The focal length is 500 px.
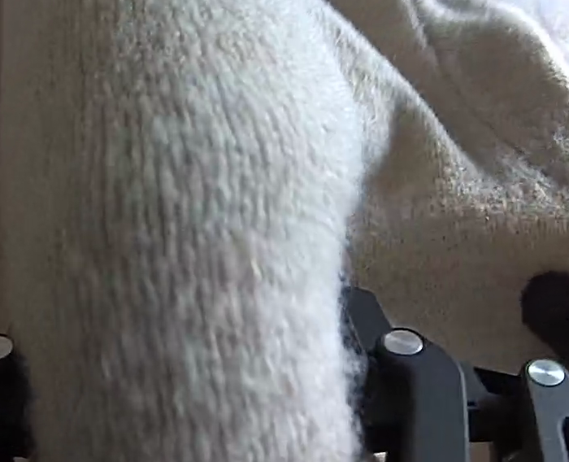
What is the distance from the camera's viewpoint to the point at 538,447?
0.214ft

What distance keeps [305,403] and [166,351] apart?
0.023 metres

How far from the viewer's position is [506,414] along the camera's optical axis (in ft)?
0.265

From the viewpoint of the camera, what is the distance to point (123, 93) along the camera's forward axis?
8.6 cm

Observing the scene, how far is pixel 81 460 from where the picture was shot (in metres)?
0.070

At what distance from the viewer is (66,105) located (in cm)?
8.8

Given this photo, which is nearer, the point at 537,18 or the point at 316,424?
the point at 316,424

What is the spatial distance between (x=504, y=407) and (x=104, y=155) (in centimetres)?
8.5

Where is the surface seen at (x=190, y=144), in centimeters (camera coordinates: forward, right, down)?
(8.4, -1.6, -1.5)

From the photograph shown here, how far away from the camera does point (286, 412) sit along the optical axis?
7.4 cm

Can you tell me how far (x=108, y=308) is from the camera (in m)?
0.075

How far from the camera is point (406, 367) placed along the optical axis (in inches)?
3.28

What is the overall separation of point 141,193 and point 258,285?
24mm

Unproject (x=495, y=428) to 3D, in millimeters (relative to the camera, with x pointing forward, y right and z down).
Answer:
(80, 39, 37)

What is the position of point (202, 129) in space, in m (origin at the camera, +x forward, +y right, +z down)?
(0.086, -0.014, -0.018)

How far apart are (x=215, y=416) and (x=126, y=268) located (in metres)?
0.027

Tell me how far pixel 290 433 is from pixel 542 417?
0.041 metres

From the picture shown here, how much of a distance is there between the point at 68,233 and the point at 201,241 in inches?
0.92

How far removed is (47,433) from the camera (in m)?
0.074

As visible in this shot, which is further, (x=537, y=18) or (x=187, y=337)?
(x=537, y=18)
